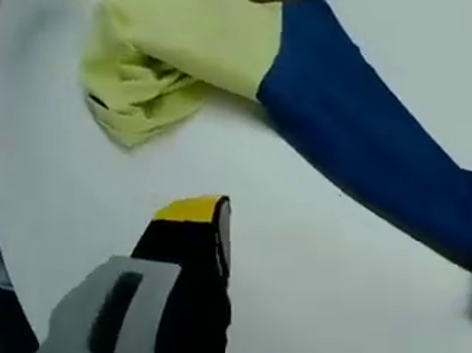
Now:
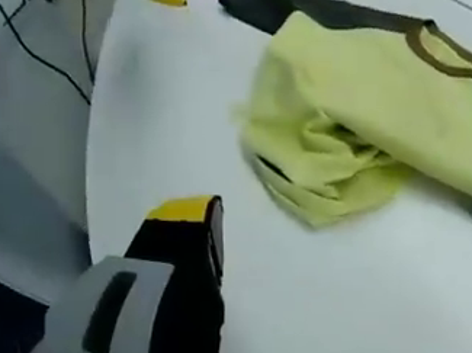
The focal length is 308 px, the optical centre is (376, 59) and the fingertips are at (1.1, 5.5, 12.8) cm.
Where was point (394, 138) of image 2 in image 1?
[190, 59]
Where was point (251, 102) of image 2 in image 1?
[85, 51]
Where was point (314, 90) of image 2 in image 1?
[127, 29]
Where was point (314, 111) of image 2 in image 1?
[124, 45]
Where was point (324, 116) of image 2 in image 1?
[133, 49]
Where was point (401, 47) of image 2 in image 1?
out of view
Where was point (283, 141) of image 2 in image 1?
[104, 76]
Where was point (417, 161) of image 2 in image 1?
[210, 77]
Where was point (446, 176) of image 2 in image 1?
[233, 86]
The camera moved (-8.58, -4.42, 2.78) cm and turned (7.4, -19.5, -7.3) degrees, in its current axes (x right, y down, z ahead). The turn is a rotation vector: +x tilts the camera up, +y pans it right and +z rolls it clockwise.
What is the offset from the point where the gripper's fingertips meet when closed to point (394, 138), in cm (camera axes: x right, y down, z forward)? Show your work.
Match in image 1: (190, 59)
Lens distortion: too large to triangulate
Depth by eye: about 22.7 cm
Right of the camera: about 1.3 cm
Down from the camera: about 6.0 cm
From the fingertips = (right, down, depth) - fingertips = (1.3, 6.0, 22.7) - (1.1, 5.5, 12.8) = (0.2, 0.5, 9.9) cm
Between the fingers? no
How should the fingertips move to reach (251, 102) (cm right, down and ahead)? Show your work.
Match in image 1: (85, 51)
Lens distortion: too large to triangulate
Depth by eye: about 25.0 cm
Right of the camera: about -10.8 cm
Down from the camera: about 3.7 cm
From the fingertips = (right, down, depth) - fingertips = (-10.8, 3.7, 25.0) - (1.1, 5.5, 12.8) = (-11.9, -1.8, 12.2) cm
Between the fingers? no
